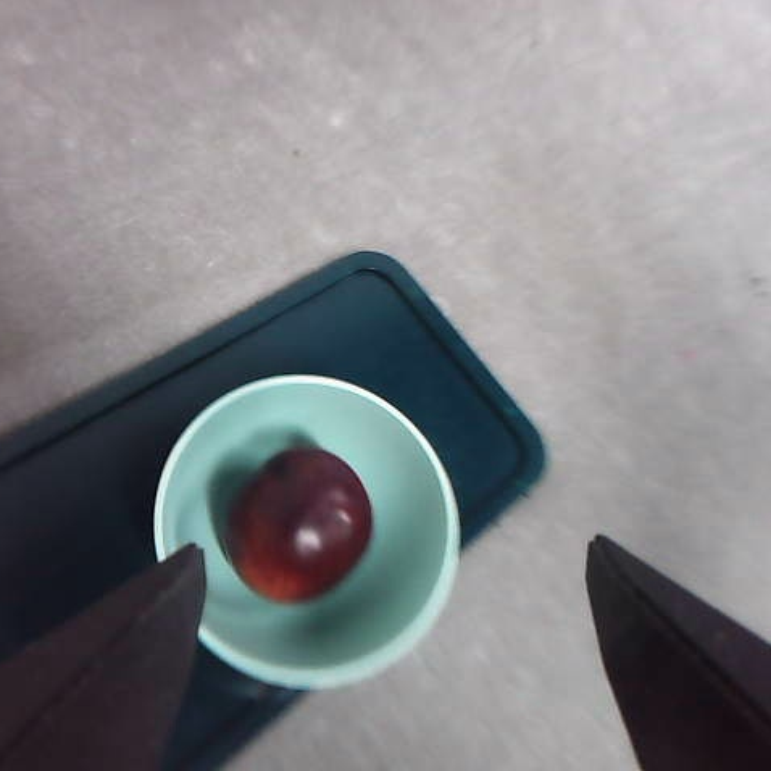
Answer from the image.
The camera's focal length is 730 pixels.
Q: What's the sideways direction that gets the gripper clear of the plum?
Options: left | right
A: right
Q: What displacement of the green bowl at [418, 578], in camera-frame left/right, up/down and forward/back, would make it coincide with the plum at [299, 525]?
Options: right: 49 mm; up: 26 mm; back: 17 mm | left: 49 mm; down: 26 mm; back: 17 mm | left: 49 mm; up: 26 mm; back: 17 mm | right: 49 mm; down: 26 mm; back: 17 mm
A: left: 49 mm; up: 26 mm; back: 17 mm
